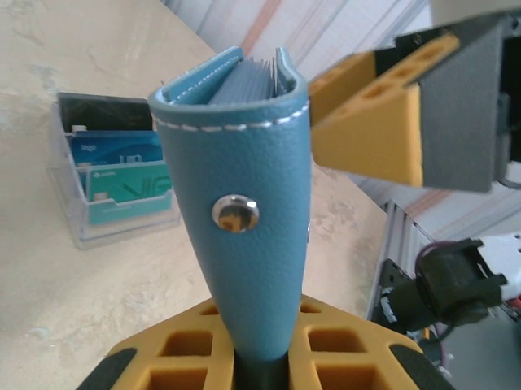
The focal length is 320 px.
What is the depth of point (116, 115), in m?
0.309
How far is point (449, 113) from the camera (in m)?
0.107
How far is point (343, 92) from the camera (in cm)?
16.2
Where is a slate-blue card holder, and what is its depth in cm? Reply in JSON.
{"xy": [245, 179], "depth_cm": 4.3}
